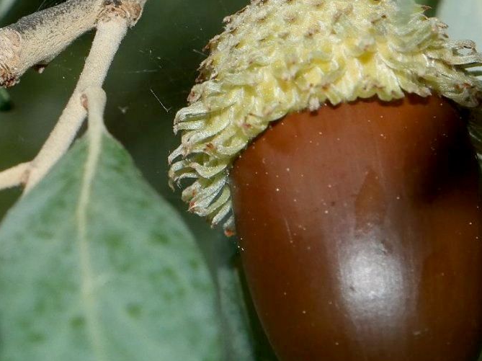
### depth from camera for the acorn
It's about 4.5 in away.

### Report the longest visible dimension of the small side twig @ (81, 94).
Probably 0.5 in.

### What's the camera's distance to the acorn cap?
Somewhere near 4.9 in.

